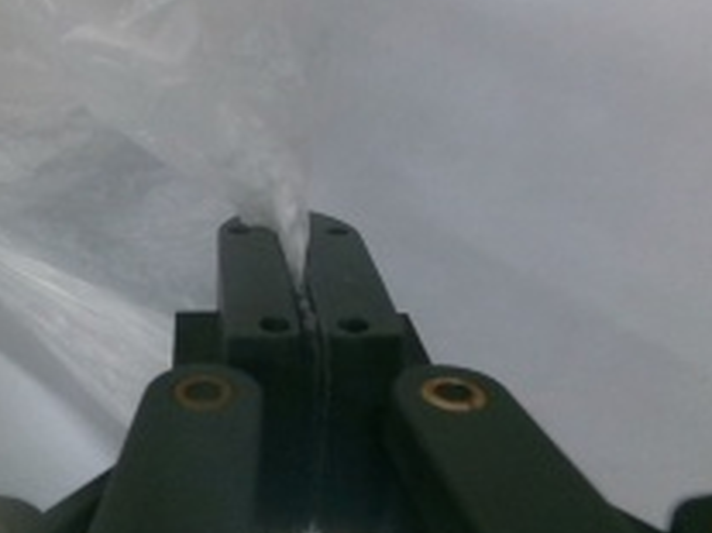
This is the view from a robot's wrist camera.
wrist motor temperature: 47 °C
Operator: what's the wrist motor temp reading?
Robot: 47 °C
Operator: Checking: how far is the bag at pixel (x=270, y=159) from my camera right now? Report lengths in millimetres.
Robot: 129
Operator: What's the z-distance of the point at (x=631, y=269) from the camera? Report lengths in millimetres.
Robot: 139
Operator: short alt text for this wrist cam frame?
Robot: Black gripper pinching clear plastic
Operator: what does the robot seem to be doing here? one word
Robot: grasping
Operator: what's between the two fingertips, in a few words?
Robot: crumpled clear plastic film
